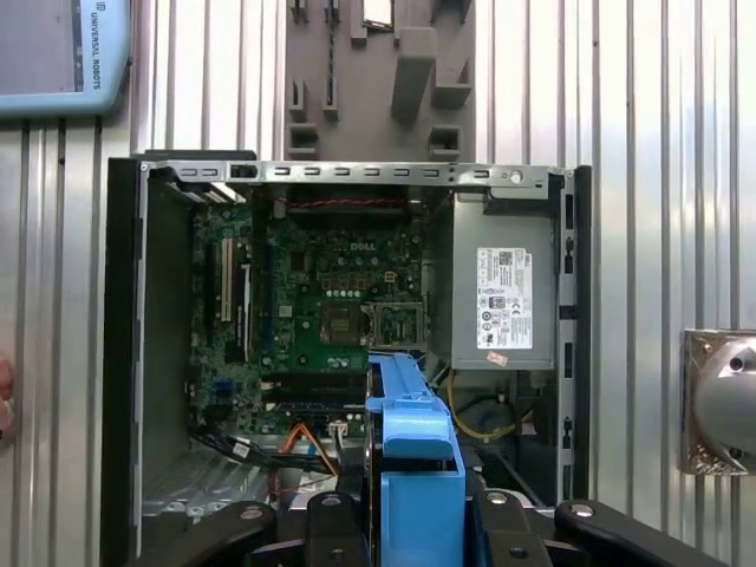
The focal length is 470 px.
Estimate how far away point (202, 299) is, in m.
0.49
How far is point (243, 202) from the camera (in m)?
0.50
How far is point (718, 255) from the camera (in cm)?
52.7
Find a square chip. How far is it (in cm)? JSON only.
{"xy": [339, 319], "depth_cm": 49.6}
